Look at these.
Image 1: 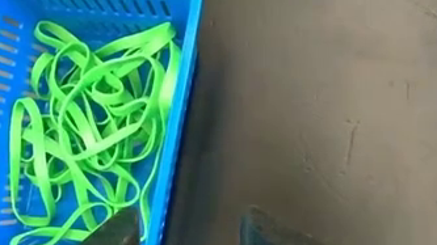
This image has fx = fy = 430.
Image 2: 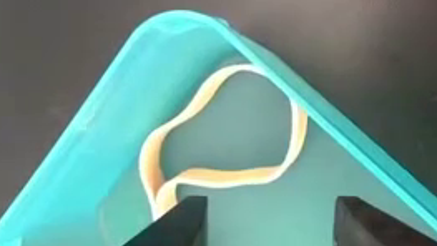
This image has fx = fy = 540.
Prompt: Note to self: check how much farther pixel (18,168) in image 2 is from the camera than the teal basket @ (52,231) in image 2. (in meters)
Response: 0.044m farther.

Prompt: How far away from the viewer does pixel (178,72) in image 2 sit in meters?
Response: The camera is 0.192m from pixel (178,72) in image 2.

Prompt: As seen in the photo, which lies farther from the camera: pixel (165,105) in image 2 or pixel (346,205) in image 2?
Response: Pixel (165,105) in image 2 is more distant.

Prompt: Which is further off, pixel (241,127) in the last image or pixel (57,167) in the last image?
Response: Pixel (241,127) in the last image is further.

